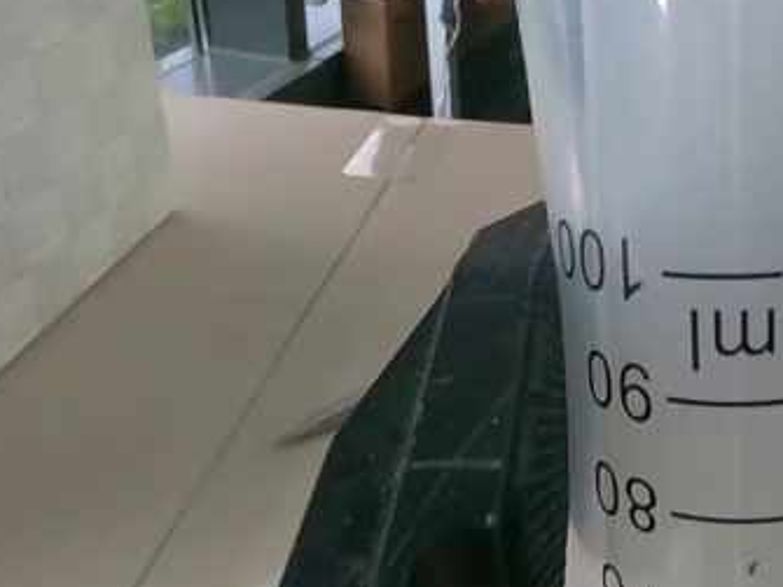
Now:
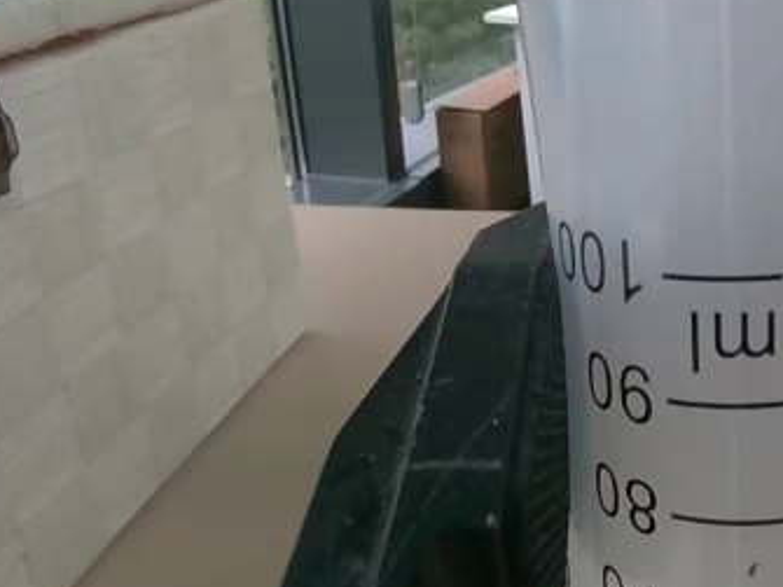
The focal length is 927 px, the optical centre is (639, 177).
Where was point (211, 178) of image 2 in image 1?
[87, 82]
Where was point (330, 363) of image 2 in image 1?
[196, 237]
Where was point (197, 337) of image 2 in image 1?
[74, 213]
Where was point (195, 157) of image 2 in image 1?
[72, 65]
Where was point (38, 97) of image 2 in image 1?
out of view
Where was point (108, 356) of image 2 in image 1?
out of view
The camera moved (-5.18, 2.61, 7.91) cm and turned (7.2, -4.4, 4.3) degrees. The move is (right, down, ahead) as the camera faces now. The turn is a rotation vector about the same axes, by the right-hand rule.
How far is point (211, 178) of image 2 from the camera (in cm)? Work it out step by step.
In image 1: (87, 82)
Lens distortion: small
With the camera's turn undone = (87, 82) rotated by (-7.2, 4.4, -4.3) degrees = (179, 237)
Parallax in y = 237 - 178 = 59 px
Pixels from centre = 237 - 177 = 60 px
Depth = (focal length * move down - pixels from centre * move ahead) / parallax = (927 * 2.61 - 60 * 7.91) / 59 = (2419.47 - 474.6) / 59 = 1944.87 / 59 = 33.0 cm
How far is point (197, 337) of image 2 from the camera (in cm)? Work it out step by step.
In image 1: (74, 213)
Lens distortion: too large to triangulate
Depth: about 33.0 cm
